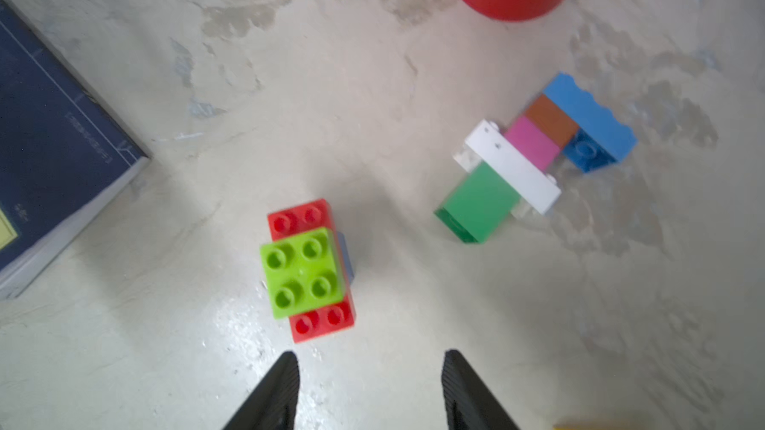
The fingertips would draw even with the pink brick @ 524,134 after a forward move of 12.2 cm.
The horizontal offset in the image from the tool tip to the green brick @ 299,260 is 3.3 cm to the left.
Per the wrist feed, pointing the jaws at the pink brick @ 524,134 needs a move up.
